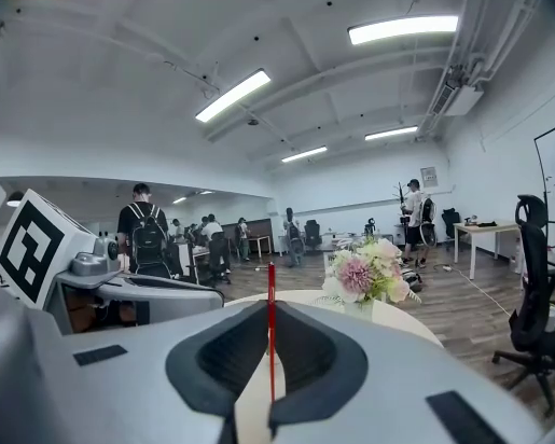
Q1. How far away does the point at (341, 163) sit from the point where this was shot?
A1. Somewhere near 444.8 centimetres.

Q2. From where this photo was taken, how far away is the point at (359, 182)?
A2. The camera is 426.0 centimetres from the point at (359, 182).

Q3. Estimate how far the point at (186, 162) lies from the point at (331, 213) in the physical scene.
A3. I'd say 396.2 centimetres.

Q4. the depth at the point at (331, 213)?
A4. The camera is 469.4 centimetres from the point at (331, 213).

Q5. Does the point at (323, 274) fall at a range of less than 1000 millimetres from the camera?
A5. No.

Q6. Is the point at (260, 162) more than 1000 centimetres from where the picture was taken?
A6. No.

